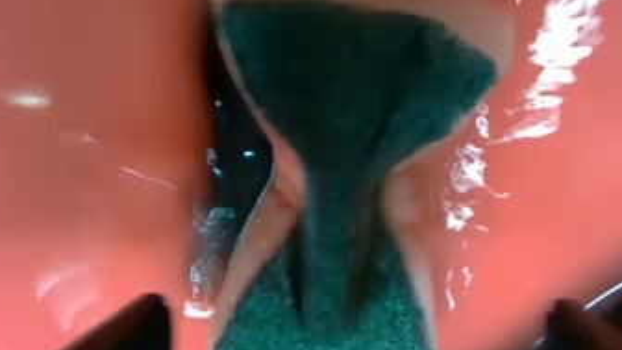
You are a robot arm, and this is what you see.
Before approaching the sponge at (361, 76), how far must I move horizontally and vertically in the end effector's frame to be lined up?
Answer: 0.2 cm to the right, 3.6 cm up
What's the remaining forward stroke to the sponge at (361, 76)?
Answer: 1.6 cm
